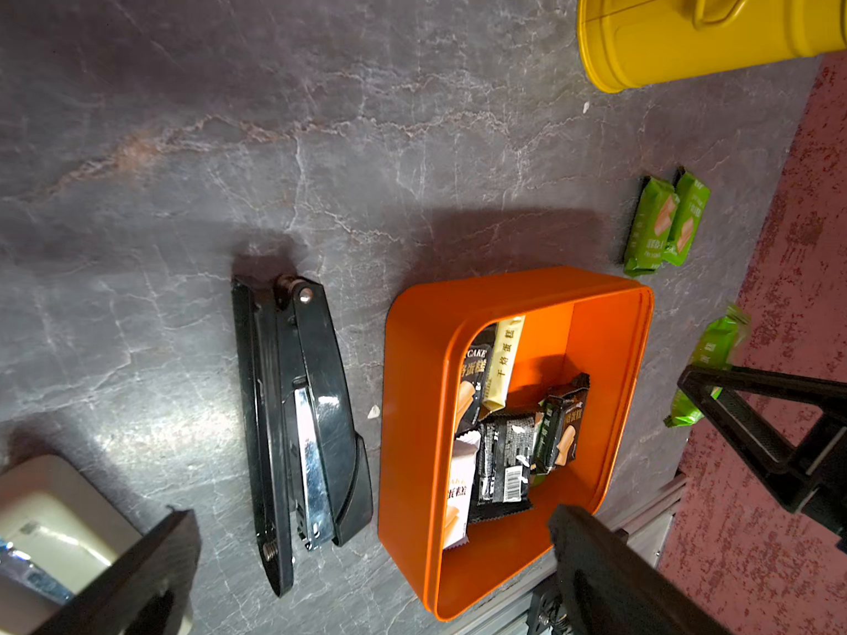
State whether the green packet at pixel (x=728, y=333) appears left or right of the gripper.
It's right for the green packet at pixel (x=728, y=333).
Gripper needs to face the yellow pen bucket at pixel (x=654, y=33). What's the shift across and up/down, in cm?
15.3 cm right and 12.5 cm up in the end effector's frame.
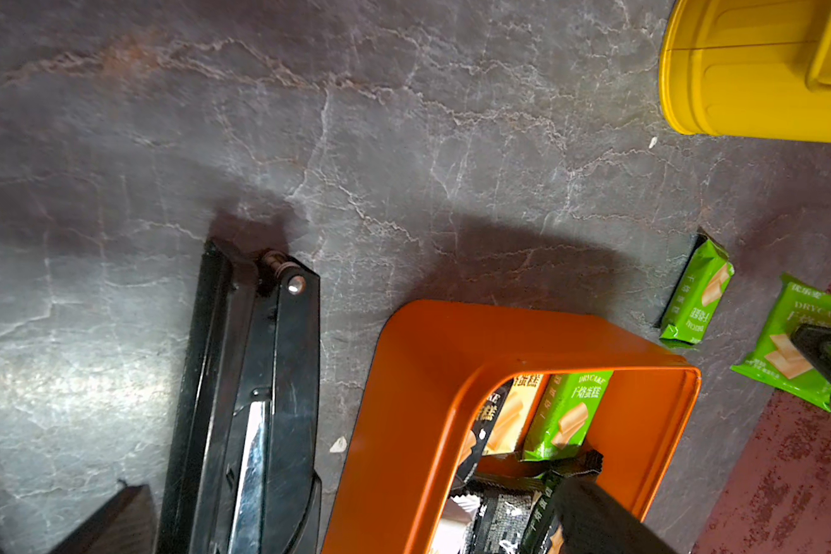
State whether the green packet at pixel (x=776, y=364) appears left or right of the gripper.
It's right for the green packet at pixel (x=776, y=364).
Gripper needs to face the yellow pen bucket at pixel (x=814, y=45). What's the shift across and up/down, in cm?
19.0 cm right and 8.4 cm up in the end effector's frame.
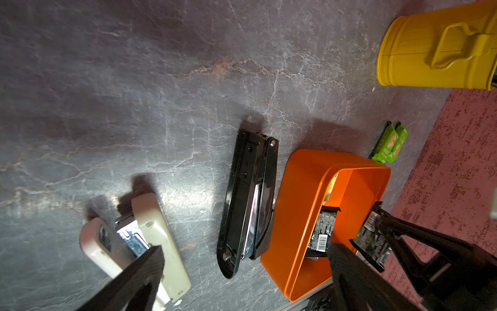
State whether the yellow pen bucket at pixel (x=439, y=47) appears left or right of the gripper.
It's right for the yellow pen bucket.
